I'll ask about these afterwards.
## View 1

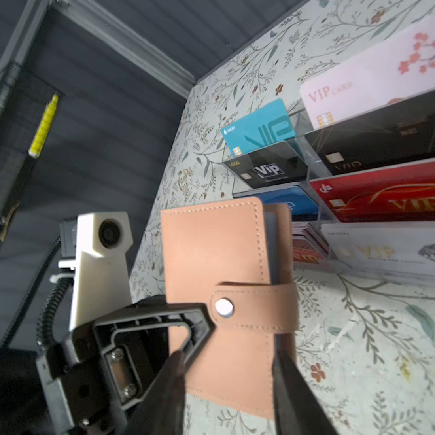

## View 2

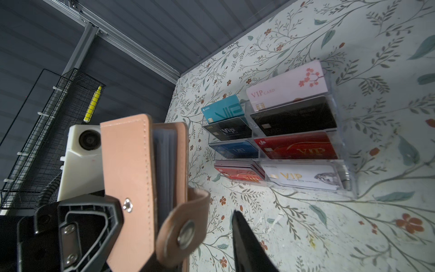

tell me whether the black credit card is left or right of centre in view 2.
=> Right.
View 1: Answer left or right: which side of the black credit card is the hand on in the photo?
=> Left.
